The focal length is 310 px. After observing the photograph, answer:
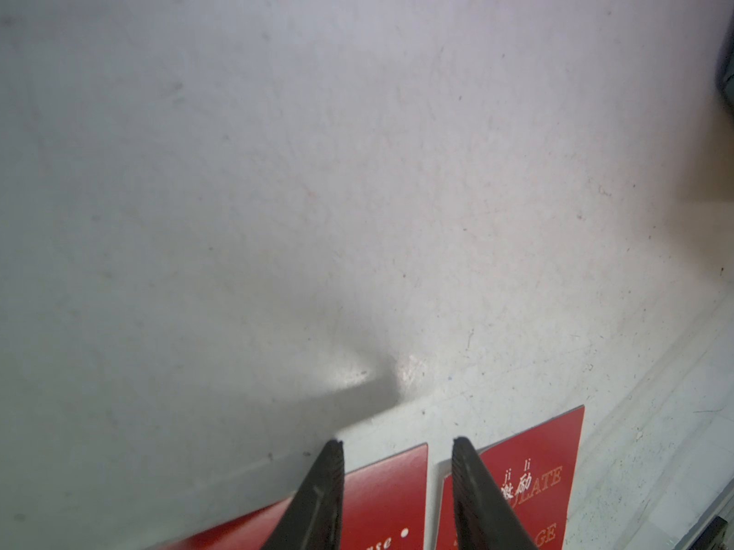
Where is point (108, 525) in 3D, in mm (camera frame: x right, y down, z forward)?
(-58, 53, 75)

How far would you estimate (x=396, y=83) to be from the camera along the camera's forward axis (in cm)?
7.9

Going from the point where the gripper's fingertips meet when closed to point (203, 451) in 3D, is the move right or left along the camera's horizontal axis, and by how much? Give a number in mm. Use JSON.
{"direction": "left", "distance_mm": 48}

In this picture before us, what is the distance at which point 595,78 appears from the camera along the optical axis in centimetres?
10.8

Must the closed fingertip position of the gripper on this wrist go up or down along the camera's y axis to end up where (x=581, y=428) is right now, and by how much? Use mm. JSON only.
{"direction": "down", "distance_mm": 28}

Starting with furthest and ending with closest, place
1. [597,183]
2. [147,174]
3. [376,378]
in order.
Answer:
1. [597,183]
2. [376,378]
3. [147,174]

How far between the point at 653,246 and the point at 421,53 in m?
0.159

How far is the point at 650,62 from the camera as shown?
0.395 feet

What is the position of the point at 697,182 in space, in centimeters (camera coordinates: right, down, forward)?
(18.3, -4.8, 15.7)

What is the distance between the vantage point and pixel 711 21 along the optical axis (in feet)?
0.438

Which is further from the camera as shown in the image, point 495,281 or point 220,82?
point 495,281

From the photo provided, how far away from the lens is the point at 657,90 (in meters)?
0.126

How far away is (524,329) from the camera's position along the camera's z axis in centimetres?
12.2

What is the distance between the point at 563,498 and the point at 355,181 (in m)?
0.201

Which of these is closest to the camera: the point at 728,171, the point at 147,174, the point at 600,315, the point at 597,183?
the point at 147,174

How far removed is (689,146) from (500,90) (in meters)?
0.136

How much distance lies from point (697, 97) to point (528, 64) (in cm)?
12.3

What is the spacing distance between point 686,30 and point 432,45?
0.139 m

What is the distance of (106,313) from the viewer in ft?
0.216

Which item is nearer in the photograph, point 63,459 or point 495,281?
point 63,459

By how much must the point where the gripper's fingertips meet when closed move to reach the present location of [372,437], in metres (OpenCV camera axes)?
(-0.005, -0.001, 0.007)

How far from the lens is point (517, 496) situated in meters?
0.146

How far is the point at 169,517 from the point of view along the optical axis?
0.262 ft

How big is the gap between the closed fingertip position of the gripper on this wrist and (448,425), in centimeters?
3.2

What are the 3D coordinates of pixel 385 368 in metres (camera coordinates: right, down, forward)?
(0.006, 0.028, 0.098)

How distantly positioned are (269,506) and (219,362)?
0.045 m

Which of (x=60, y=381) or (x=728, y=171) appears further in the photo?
(x=728, y=171)
